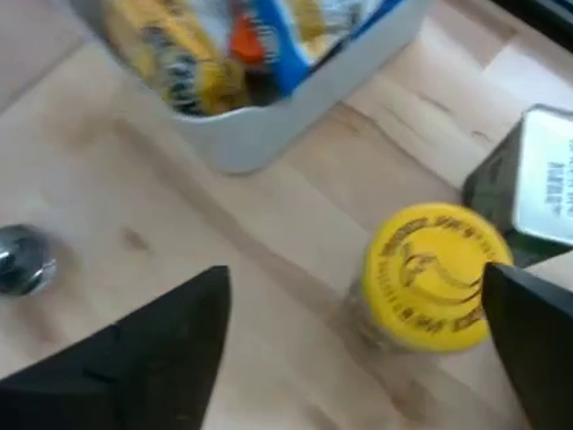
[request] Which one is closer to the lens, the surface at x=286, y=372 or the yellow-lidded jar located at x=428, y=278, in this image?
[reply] The yellow-lidded jar located at x=428, y=278, by the look of it.
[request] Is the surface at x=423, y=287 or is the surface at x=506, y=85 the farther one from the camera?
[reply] The surface at x=506, y=85 is deeper.
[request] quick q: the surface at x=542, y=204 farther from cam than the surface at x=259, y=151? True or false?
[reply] False
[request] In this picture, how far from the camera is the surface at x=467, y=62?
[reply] I'd say 282 mm.
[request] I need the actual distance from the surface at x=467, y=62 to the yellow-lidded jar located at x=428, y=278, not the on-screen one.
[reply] About 203 mm, straight-line.
